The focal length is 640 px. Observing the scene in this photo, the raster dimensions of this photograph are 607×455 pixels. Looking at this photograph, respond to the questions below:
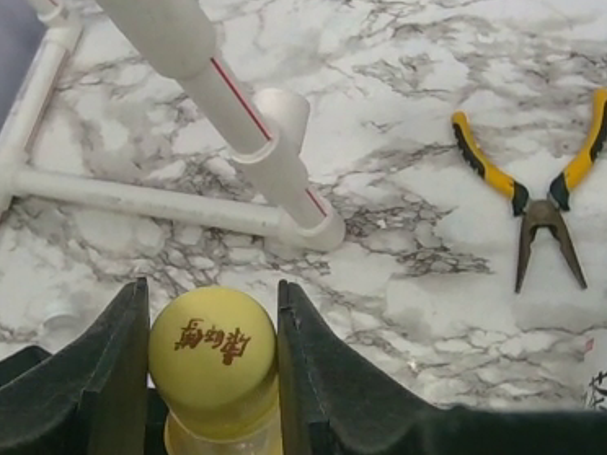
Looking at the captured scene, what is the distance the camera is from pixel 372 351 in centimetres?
48.5

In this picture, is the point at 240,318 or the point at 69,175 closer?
the point at 240,318

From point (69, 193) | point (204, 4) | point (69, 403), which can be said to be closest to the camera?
point (69, 403)

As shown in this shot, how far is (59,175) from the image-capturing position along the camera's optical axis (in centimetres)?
62.2

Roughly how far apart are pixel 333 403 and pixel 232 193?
0.501 metres

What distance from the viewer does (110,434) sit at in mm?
90

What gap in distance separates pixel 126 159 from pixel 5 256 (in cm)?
16.4

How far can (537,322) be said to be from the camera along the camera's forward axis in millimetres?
456

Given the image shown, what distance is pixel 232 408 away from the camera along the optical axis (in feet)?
0.440

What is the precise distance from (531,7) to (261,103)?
28.8 cm

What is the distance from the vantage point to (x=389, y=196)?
0.524 meters

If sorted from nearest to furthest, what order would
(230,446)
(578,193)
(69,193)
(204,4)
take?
(230,446)
(578,193)
(69,193)
(204,4)

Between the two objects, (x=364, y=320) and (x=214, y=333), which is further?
(x=364, y=320)

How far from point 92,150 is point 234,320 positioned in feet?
1.837

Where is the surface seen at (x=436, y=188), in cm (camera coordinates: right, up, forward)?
(10.3, 3.1, 51.4)

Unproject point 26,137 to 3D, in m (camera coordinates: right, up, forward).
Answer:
(-0.298, 0.097, 0.664)

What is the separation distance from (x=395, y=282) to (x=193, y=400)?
37.7cm

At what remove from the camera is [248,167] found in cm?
37.2

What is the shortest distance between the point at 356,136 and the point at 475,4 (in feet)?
0.508

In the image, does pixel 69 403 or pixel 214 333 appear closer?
pixel 69 403

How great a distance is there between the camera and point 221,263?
1.813 feet

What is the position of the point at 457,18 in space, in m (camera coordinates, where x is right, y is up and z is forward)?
(0.132, 0.181, 0.563)

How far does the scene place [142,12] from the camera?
24.9 cm
